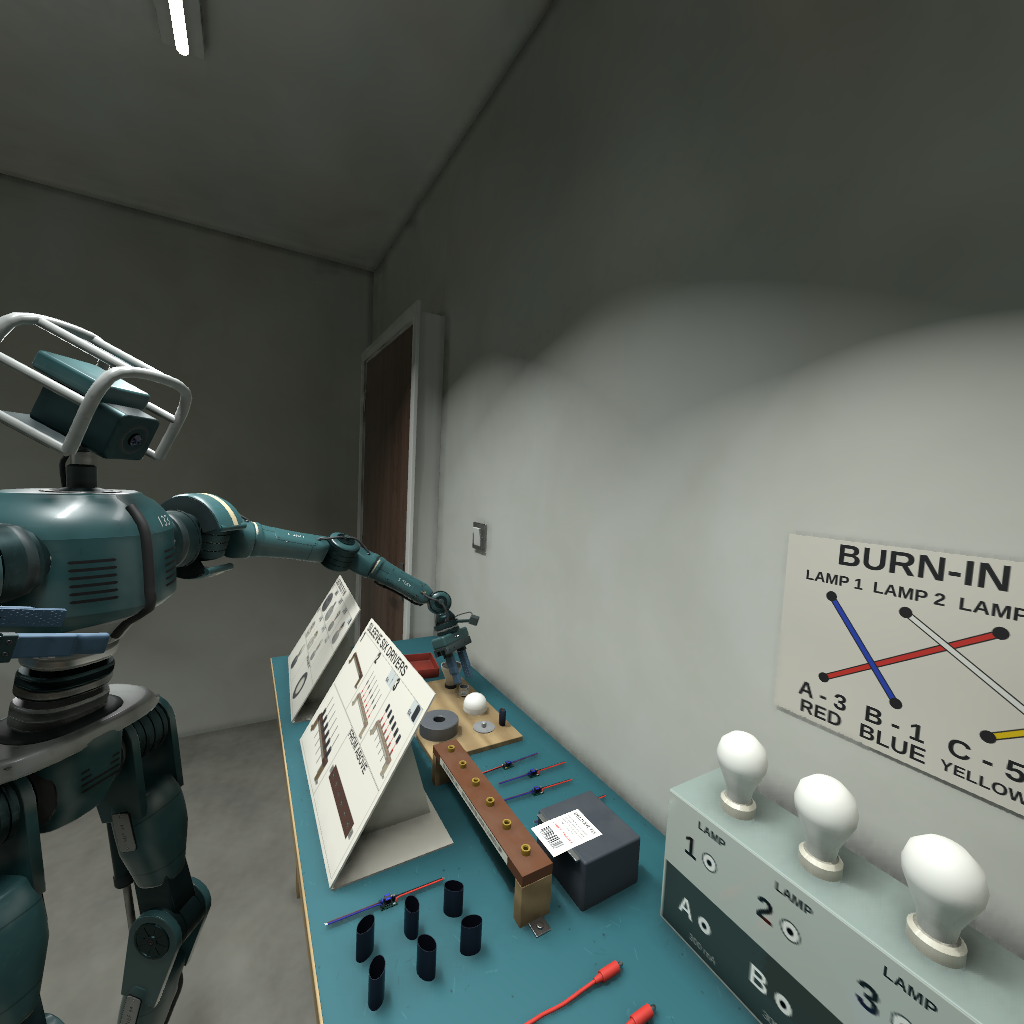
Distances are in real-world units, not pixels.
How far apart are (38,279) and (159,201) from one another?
2.018 ft

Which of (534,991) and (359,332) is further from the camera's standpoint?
(359,332)

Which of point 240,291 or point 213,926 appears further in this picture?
point 240,291

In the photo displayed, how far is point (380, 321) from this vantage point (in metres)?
2.553

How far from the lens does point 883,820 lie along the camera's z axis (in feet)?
1.760

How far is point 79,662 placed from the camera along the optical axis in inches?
30.40

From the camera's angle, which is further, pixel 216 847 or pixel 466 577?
pixel 216 847

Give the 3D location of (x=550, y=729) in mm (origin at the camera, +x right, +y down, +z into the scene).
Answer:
(93, 528, 1117)

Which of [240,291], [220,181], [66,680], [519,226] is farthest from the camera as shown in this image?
[240,291]

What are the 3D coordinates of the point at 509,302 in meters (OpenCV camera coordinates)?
(-0.007, -0.594, 1.306)

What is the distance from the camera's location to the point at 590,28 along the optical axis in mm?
1005

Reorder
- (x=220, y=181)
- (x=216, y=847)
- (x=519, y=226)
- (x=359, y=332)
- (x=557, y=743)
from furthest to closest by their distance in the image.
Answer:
(x=359, y=332) > (x=220, y=181) > (x=216, y=847) > (x=519, y=226) > (x=557, y=743)

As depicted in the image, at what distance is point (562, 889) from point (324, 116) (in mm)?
2175

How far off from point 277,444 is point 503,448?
1.742 metres

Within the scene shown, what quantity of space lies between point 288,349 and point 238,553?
6.179ft

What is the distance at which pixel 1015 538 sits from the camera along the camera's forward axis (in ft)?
1.464

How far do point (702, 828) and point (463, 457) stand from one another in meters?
1.217

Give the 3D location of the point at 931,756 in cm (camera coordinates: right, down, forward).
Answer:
(45.3, 26.4, 49.7)

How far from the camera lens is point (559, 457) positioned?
109.3 cm

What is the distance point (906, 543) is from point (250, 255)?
292.9 cm

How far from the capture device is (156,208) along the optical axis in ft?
7.001

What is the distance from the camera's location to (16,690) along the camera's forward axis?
742 mm

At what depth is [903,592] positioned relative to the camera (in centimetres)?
51.9
